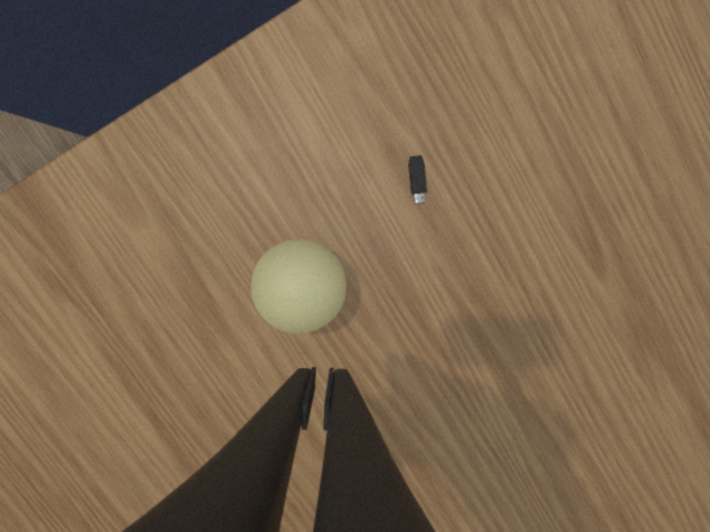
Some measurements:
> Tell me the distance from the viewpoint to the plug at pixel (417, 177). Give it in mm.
287
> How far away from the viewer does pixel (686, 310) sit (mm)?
314
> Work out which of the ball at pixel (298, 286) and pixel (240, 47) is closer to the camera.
ball at pixel (298, 286)
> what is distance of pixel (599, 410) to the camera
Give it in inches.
12.7
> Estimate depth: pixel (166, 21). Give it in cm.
70.8
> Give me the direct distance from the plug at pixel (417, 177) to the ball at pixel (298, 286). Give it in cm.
12.7
